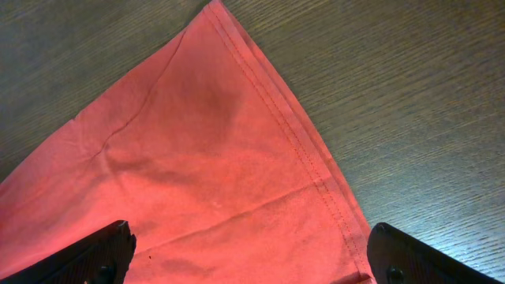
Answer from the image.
(1) For alignment with the fabric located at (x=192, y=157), what lateral step should the arm take? I need it in millimeters.
Solution: Left 49 mm
(2) If the gripper moves 270 mm in the direction it points, is it still short of the fabric, or not? (yes/no)
Solution: No
